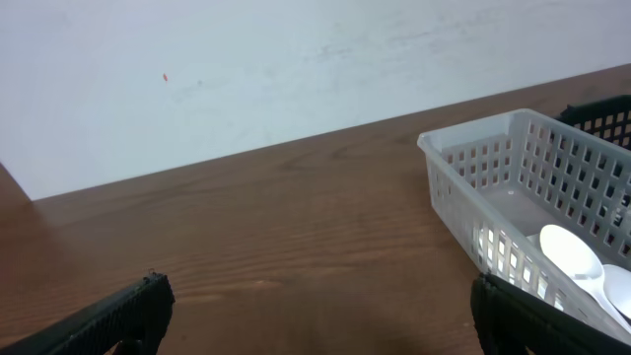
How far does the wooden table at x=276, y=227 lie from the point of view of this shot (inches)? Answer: 15.9
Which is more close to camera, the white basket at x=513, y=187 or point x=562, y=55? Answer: white basket at x=513, y=187
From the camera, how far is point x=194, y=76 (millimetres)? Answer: 553
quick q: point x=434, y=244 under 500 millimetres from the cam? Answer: yes
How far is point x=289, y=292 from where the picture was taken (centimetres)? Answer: 31.1
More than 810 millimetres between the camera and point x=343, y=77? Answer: no
